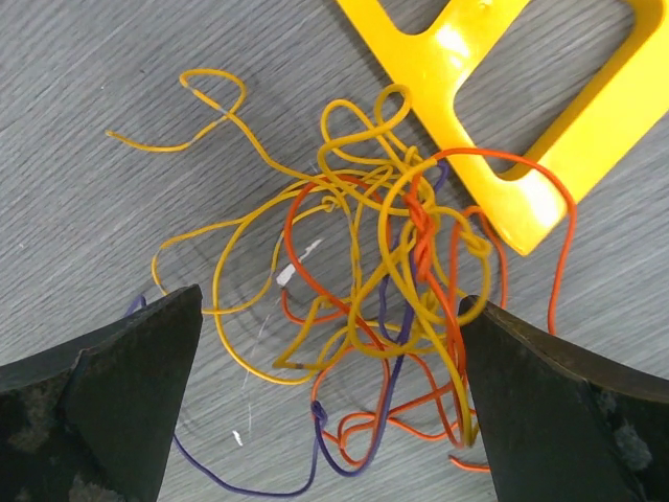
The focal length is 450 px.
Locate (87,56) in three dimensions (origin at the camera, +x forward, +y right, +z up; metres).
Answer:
(0.159, -0.088, 0.069)

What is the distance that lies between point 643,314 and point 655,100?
0.081 m

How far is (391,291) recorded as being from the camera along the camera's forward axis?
175 millimetres

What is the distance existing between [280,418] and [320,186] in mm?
105

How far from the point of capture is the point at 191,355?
14.7 cm

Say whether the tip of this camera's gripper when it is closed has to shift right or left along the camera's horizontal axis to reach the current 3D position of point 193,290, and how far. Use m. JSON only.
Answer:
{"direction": "left", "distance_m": 0.047}

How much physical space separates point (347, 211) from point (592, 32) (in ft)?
0.323

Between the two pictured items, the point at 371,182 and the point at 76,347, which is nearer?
the point at 76,347

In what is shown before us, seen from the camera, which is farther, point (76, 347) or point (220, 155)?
point (220, 155)

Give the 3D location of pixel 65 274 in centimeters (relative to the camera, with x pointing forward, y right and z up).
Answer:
(18.6, -11.1, -1.0)

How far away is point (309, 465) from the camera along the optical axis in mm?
205

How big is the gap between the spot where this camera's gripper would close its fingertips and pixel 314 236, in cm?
3.3

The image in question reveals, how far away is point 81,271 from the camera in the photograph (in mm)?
185

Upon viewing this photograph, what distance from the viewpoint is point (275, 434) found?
0.659ft

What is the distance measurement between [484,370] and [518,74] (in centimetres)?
9.7

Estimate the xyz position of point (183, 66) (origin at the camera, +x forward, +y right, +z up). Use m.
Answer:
(0.158, -0.053, 0.064)

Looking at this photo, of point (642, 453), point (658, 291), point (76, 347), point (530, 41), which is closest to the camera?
point (642, 453)

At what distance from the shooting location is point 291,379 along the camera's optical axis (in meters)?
0.191

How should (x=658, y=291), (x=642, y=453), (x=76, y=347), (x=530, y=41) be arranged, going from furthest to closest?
1. (x=658, y=291)
2. (x=530, y=41)
3. (x=76, y=347)
4. (x=642, y=453)

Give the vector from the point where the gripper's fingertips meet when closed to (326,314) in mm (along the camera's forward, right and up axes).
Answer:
(31, -1, -8)

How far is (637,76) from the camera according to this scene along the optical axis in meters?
0.132

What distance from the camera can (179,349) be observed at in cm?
13.4

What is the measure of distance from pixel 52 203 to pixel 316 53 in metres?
0.118

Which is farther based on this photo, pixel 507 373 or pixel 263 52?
pixel 263 52

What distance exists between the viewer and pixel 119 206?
0.175m

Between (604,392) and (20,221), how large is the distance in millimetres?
204

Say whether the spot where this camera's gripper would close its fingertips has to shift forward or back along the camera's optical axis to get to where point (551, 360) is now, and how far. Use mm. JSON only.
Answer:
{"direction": "back", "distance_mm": 60}
